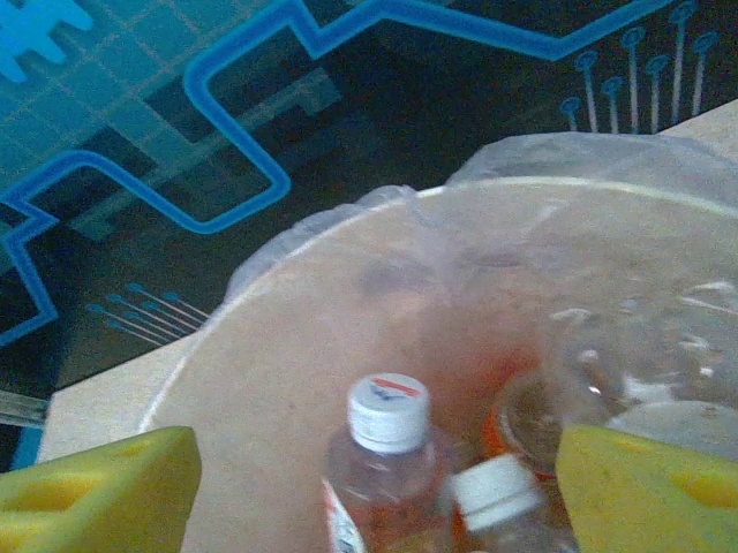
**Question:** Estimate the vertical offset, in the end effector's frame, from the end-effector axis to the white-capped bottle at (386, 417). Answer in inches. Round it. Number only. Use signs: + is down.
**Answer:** 2

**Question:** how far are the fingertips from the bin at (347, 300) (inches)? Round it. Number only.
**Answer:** 4

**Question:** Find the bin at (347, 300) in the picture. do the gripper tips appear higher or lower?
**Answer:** lower

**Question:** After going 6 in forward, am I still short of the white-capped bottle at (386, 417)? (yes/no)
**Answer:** no

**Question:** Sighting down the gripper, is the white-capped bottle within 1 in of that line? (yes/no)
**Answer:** no

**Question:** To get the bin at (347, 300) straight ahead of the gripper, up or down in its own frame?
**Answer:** down

